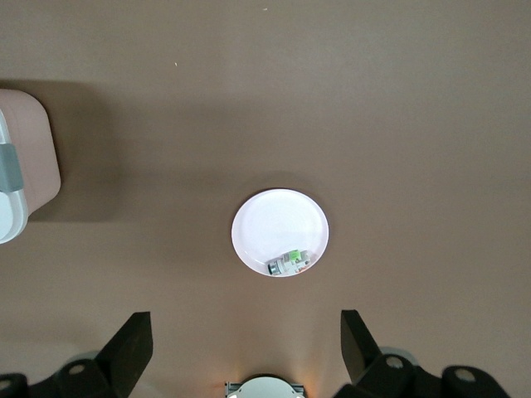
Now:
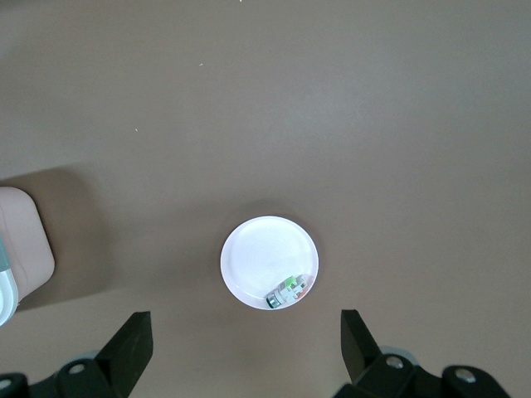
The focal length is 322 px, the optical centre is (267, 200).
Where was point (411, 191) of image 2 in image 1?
[434, 198]
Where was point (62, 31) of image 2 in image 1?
out of view
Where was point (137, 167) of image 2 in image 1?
[167, 105]
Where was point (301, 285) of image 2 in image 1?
[305, 262]
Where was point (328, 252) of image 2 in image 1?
[338, 236]
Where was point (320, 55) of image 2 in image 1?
[395, 36]
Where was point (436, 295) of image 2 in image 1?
[420, 295]
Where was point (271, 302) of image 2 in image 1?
[272, 269]
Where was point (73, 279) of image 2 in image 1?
[77, 203]
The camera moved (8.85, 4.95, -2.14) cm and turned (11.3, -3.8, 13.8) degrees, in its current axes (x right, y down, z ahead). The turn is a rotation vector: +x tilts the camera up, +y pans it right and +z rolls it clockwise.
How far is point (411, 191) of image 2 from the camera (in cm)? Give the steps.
In image 1: (434, 198)
Lens distortion: small
Without the rotation = (434, 198) rotated by (-11.3, 3.8, -13.8) degrees = (465, 218)
Shift in x = 465 - 411 = 54 px
Pixels from centre = 465 - 267 = 198 px
Depth = (focal length × move right - pixels from centre × move ahead) / shift = (322 × 8.85 - 198 × (-2.14)) / 54 = (2849.7 - (-423.72)) / 54 = 3273.42 / 54 = 60.6 cm
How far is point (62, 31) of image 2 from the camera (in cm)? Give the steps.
In image 1: out of view, so can't triangulate
Depth ≈ 56.4 cm
